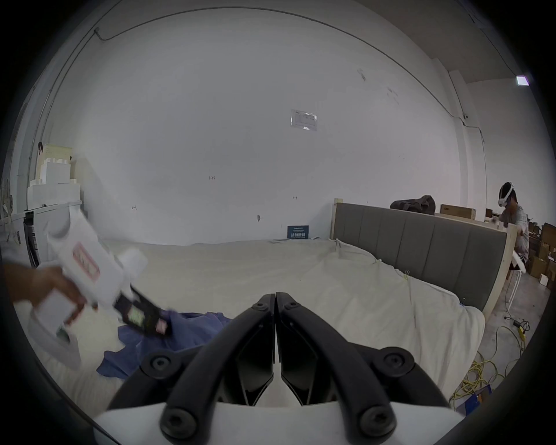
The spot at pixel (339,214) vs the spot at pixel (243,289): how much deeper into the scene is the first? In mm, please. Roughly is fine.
630 millimetres

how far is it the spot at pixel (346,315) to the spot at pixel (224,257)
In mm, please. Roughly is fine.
645 millimetres

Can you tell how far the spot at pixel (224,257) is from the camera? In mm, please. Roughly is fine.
830 millimetres

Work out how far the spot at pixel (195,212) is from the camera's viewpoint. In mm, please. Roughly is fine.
1069 millimetres

